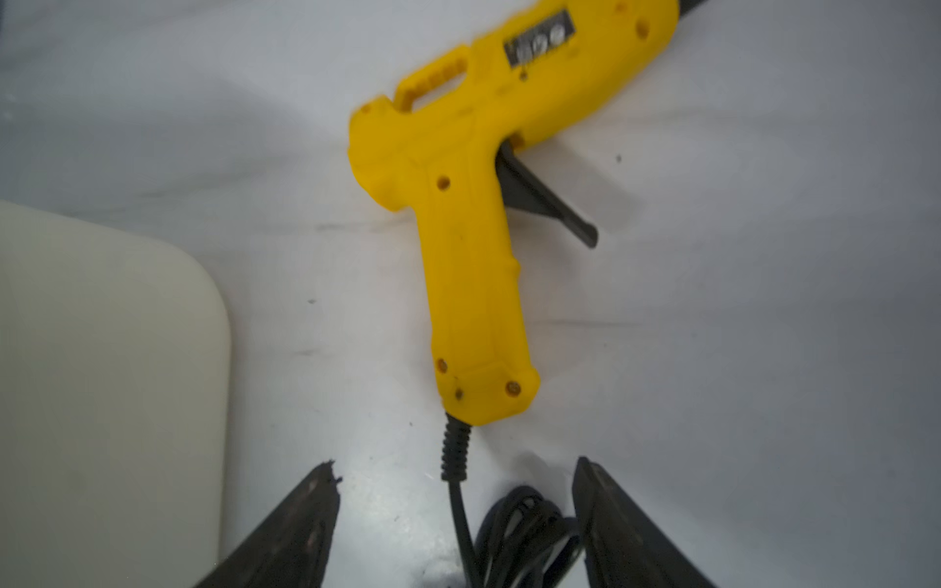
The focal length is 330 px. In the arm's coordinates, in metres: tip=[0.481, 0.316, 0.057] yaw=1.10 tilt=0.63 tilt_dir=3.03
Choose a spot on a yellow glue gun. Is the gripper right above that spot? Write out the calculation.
Yellow glue gun: pixel (458, 204)
Where the gripper would land: (472, 461)
Error right in the image ≈ -0.001 m
Error up in the image ≈ 0.078 m
Image right, in the arm's axes = (cos(yaw), sin(yaw)) = (cos(1.10), sin(1.10)) = (0.454, 0.891)
Image up, in the arm's axes = (-sin(yaw), cos(yaw)) = (-0.891, 0.454)
Move = error right * image right + error up * image up = -0.001 * (0.454, 0.891) + 0.078 * (-0.891, 0.454) = (-0.070, 0.035) m
Target = tip + move = (0.481, 0.316) + (-0.070, 0.035) = (0.411, 0.351) m
Distance to move = sqrt((-0.070)^2 + 0.035^2) = 0.078 m
Lined up (within 0.02 m)? 0.078 >= 0.02, so no
